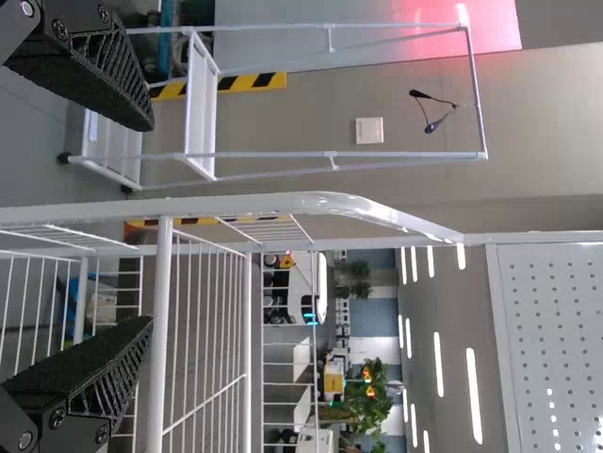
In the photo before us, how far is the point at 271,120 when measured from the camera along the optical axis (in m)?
1.72

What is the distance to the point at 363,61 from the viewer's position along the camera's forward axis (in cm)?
172.9

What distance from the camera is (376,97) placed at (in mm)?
1670

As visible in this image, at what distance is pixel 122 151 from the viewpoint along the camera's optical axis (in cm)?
163.1

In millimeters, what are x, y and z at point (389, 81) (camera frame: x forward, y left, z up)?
(1680, -405, 643)

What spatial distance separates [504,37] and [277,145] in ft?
3.77

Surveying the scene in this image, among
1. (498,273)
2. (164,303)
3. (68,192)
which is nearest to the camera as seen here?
(164,303)

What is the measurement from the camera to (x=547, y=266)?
498 millimetres

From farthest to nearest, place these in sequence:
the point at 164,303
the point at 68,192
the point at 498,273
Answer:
the point at 68,192 → the point at 498,273 → the point at 164,303

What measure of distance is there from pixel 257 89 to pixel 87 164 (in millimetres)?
822

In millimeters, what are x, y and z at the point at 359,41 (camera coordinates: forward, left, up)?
(1767, -282, 872)

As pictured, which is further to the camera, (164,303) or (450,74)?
(450,74)

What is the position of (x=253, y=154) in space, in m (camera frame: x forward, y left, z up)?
(1.340, 0.169, 0.247)

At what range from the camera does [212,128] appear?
63.27 inches

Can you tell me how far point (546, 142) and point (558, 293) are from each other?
1.29 m

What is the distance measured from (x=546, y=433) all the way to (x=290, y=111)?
1.52 m

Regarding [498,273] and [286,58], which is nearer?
[498,273]

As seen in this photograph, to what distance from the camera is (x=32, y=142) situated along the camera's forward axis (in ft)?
4.12

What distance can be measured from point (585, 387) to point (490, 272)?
0.18 m

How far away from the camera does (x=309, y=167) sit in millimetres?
1632

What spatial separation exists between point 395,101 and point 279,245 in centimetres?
132.0

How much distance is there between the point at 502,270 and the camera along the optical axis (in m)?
0.51

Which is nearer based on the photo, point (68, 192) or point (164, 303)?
point (164, 303)
